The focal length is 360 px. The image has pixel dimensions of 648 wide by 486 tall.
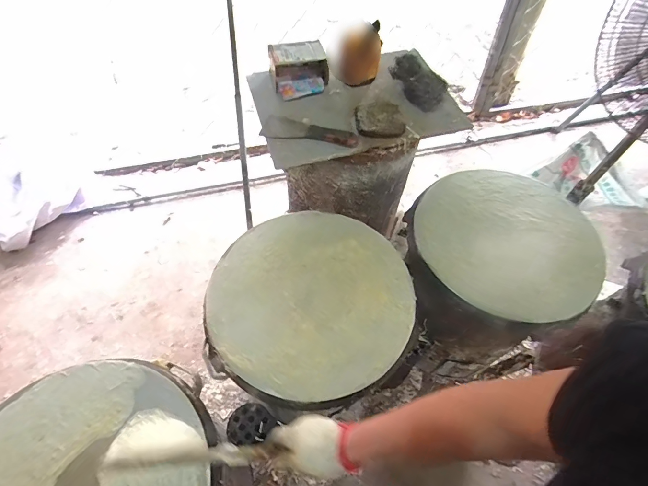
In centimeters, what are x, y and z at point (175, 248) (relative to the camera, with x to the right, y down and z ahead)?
(-68.3, 2.5, 166.9)

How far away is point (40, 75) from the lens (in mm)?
1861

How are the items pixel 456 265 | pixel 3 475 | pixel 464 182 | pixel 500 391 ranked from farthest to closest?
1. pixel 464 182
2. pixel 456 265
3. pixel 3 475
4. pixel 500 391

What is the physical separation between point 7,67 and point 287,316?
212.3 centimetres

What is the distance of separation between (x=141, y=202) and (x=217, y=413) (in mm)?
1117

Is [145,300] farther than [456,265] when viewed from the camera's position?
Yes

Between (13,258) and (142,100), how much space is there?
1.046m

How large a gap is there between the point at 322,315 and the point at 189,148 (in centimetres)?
193.2

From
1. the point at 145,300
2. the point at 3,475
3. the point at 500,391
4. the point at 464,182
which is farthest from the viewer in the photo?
the point at 145,300

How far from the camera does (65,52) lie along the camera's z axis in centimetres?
185.0

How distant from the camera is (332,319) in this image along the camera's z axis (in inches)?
26.45

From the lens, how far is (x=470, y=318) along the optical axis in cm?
76.0

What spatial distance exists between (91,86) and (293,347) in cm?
207.5

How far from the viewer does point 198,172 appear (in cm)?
200.5

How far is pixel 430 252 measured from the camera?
0.777m

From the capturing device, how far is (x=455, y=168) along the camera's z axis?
216.3 cm

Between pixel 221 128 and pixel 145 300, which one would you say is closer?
pixel 145 300

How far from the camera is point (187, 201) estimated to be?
6.060ft

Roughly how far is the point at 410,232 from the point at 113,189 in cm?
167.9

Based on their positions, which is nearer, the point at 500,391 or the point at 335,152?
the point at 500,391

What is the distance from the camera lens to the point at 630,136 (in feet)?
3.711

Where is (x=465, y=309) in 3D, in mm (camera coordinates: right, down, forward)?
(287, 136, 739)

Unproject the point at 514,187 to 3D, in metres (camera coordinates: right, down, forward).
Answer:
(0.469, -0.138, 0.896)
